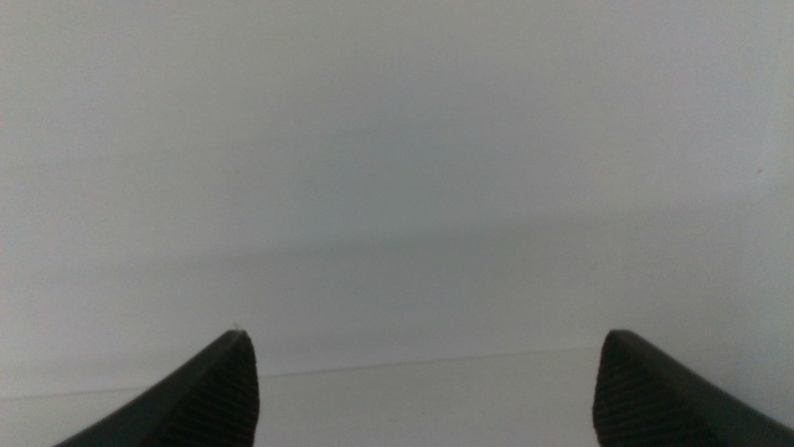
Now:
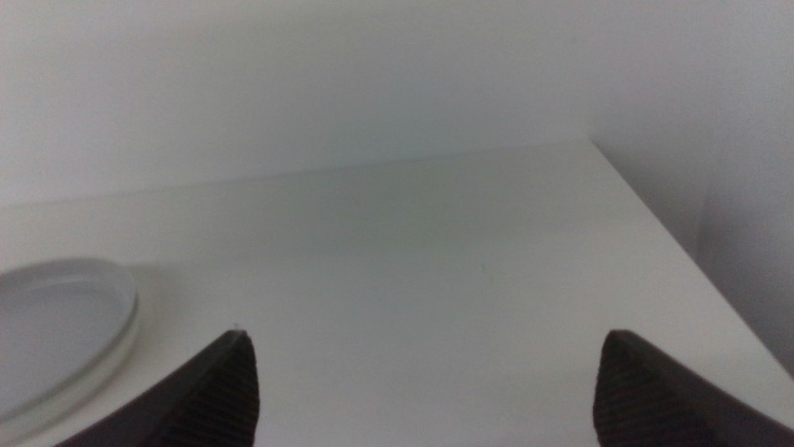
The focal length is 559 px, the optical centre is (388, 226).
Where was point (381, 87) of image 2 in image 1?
[426, 300]
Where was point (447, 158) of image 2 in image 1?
[485, 359]
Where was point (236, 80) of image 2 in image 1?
[294, 293]
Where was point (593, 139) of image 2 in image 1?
hidden
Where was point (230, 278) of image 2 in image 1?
out of view
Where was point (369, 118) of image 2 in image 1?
[413, 325]
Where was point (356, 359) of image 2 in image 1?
out of view
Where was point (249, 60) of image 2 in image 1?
[307, 277]
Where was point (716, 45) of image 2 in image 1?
[741, 272]
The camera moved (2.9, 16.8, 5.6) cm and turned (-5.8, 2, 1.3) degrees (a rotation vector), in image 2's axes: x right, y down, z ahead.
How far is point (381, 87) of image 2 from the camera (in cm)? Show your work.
Match in image 1: (426, 300)
Lens distortion: small
With the camera's turn undone = (426, 300) rotated by (5.8, -2, -1.3) degrees = (407, 242)
Parallax in y = 242 - 87 = 155 px
Pixels from centre = 242 - 226 = 16 px
Depth = (focal length × move down - pixels from centre × move ahead) / parallax = (559 × 16.8 - 16 × 5.6) / 155 = (9391.2 - 89.6) / 155 = 9301.6 / 155 = 60.0 cm
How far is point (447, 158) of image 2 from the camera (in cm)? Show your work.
Match in image 1: (485, 359)
Lens distortion: small
With the camera's turn undone = (485, 359) rotated by (5.8, -2, -1.3) degrees = (466, 298)
Parallax in y = 298 - 158 = 140 px
Pixels from centre = 298 - 226 = 72 px
Depth = (focal length × move down - pixels from centre × move ahead) / parallax = (559 × 16.8 - 72 × 5.6) / 140 = (9391.2 - 403.2) / 140 = 8988 / 140 = 64.2 cm
